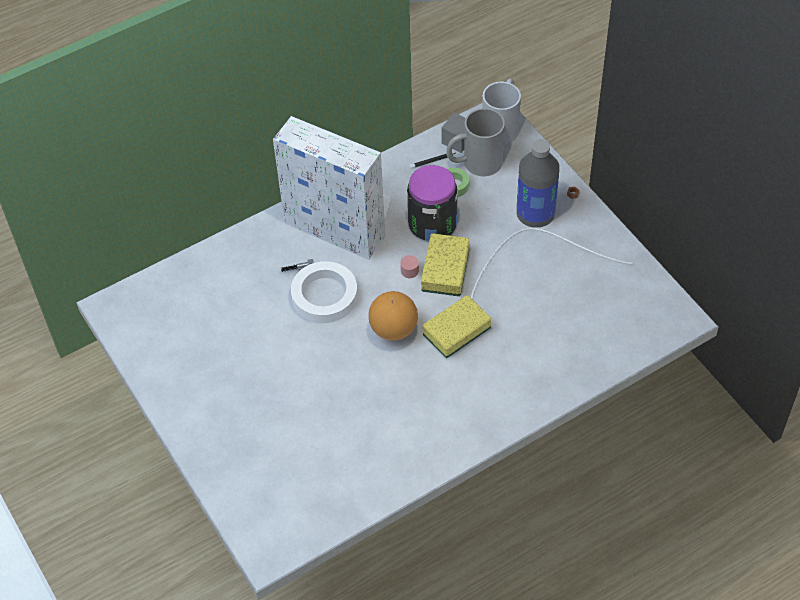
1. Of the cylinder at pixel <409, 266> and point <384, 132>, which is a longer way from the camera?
point <384, 132>
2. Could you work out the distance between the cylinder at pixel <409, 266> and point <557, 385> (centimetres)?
33
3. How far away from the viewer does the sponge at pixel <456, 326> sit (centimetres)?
246
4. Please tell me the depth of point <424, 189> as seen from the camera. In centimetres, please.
252
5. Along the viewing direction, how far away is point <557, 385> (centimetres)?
242
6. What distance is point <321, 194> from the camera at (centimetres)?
250
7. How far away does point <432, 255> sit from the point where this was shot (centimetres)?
254
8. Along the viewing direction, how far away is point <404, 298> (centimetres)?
244
